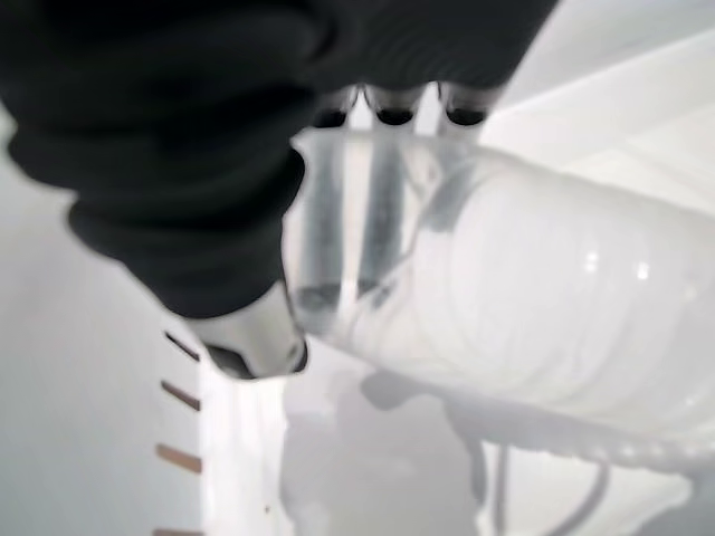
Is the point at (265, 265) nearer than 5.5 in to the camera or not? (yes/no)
yes

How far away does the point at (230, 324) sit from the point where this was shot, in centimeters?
7.7 cm

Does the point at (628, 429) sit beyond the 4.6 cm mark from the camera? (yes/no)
yes

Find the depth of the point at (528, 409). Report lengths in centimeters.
18.9 cm

